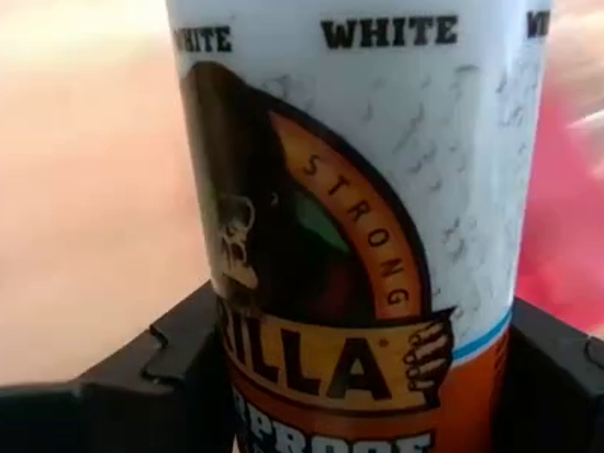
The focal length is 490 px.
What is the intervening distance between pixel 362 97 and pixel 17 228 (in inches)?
10.48

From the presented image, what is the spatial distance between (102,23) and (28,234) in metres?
0.142

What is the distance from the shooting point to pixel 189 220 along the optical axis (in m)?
0.293

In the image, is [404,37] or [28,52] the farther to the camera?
[28,52]

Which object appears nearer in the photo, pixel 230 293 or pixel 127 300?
pixel 230 293

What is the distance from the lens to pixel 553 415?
0.227ft

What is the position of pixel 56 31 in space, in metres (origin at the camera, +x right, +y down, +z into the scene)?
(-0.150, -0.120, 0.303)

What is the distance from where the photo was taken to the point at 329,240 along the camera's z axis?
0.060m

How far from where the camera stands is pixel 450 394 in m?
0.069

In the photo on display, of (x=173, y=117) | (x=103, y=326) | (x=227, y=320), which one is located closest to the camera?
(x=227, y=320)

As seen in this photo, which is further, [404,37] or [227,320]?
[227,320]

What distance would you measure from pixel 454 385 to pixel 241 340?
0.031 metres

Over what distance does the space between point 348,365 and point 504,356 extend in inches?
1.08

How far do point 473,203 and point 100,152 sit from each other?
0.276 meters

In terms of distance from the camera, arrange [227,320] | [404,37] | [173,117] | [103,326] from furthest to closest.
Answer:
1. [173,117]
2. [103,326]
3. [227,320]
4. [404,37]

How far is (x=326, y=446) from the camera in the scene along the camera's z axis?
0.230 feet

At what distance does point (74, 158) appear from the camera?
0.945 feet

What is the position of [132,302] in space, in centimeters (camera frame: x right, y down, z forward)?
(-9.2, 4.1, 27.3)

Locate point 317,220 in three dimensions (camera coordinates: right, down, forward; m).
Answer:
(0.002, -0.001, 0.060)

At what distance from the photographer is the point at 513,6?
0.054 m

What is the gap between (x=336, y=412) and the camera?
68mm

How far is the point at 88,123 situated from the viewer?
0.297 meters

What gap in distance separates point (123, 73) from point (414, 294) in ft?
0.972
